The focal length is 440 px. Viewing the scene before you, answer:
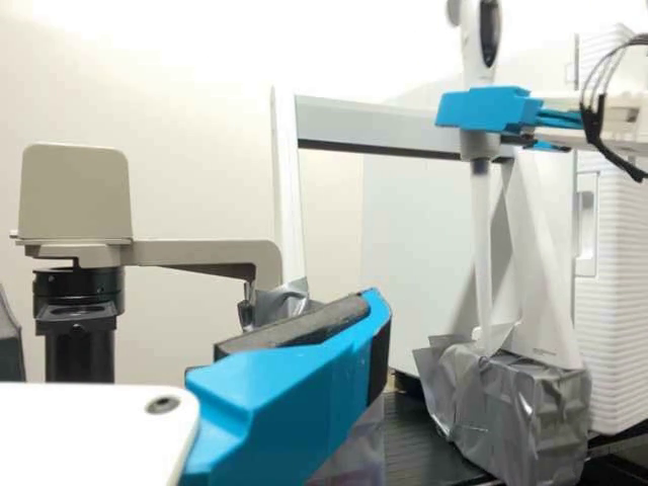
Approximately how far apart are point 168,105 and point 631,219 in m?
0.92

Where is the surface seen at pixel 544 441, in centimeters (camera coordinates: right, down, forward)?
(20.9, 18.9, 42.4)

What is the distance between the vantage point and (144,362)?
100.5cm

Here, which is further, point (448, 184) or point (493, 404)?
point (448, 184)

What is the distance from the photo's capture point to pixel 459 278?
0.59m

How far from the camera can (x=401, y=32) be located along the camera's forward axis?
1.21 meters

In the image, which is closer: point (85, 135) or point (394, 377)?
point (394, 377)

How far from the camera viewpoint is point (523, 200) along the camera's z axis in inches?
19.29

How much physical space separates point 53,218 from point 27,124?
0.80m

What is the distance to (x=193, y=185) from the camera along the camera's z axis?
3.398ft

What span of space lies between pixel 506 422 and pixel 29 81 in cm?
106.3

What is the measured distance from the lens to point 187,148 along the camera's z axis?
3.383ft

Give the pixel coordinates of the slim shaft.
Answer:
(484,242)

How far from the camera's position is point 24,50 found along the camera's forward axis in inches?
36.49

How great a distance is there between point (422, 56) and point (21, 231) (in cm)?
116.8

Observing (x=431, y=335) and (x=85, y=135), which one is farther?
(x=85, y=135)

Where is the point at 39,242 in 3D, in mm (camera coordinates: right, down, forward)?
(-187, 0, 294)

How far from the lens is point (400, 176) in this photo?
2.222ft
